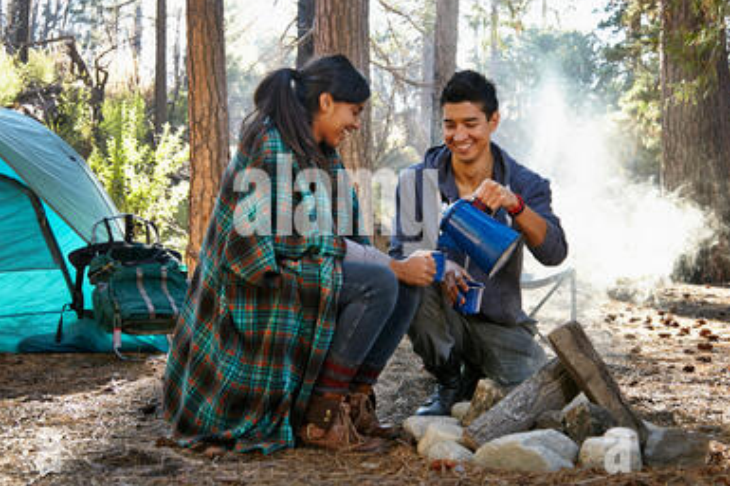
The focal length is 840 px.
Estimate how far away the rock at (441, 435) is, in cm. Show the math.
Opposite edges: (416, 446), (462, 428)
Real size ≈ 14.8 cm
Size in the image = √((462 − 416)² + (446 − 428)²) = 49 px
Depth = focal length × real size ÷ size in the image = 840 × 14.8 ÷ 49 = 253.7 cm
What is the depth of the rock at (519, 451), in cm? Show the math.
Opposite edges: (472, 457), (578, 449)
Real size ≈ 28.9 cm
Size in the image = √((578 − 472)² + (457 − 449)²) = 106 px
Depth = focal length × real size ÷ size in the image = 840 × 28.9 ÷ 106 = 229.0 cm
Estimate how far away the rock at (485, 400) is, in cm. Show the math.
Opposite edges: (464, 426), (506, 387)
Real size ≈ 18.4 cm
Size in the image = √((506 − 464)² + (426 − 387)²) = 57 px
Depth = focal length × real size ÷ size in the image = 840 × 18.4 ÷ 57 = 271.2 cm
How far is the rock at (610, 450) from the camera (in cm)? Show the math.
Opposite edges: (579, 451), (641, 451)
Real size ≈ 16.4 cm
Size in the image = 641 − 579 = 62 px
Depth = focal length × real size ÷ size in the image = 840 × 16.4 ÷ 62 = 222.2 cm
